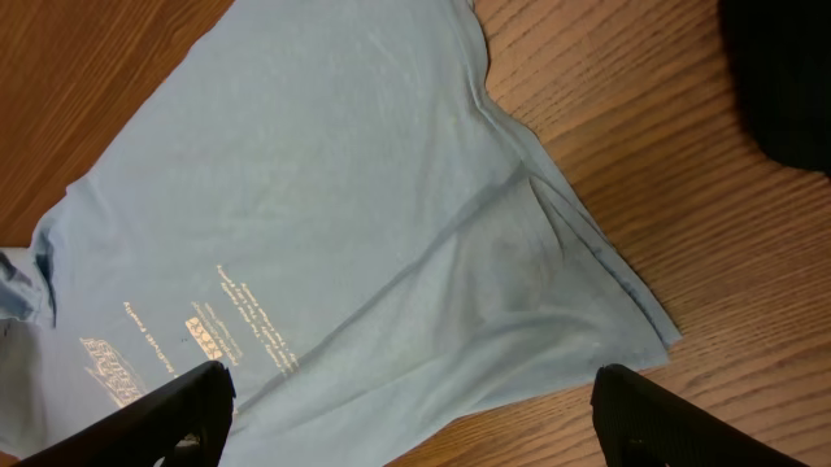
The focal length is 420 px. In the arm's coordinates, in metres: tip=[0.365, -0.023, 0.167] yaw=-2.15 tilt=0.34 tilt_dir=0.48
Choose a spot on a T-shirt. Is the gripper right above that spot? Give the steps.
T-shirt: at (325, 231)
Where the gripper would land: (497, 218)
Error right in the picture ≈ -0.118 m
Error up in the picture ≈ -0.020 m
Picture right, in the arm's axes = (cos(yaw), sin(yaw)) = (cos(-2.15), sin(-2.15)) = (-0.547, -0.837)
Picture up, in the arm's axes = (-sin(yaw), cos(yaw)) = (0.837, -0.547)
Move = error right × picture right + error up × picture up = -0.118 × (-0.547, -0.837) + (-0.020) × (0.837, -0.547) = (0.048, 0.110) m
New position = tip + move = (0.365, -0.023) + (0.048, 0.110) = (0.413, 0.087) m
Length of the move = √(0.048² + 0.110²) = 0.120 m
Lined up (within 0.02 m)? 0.120 ≥ 0.02, so no
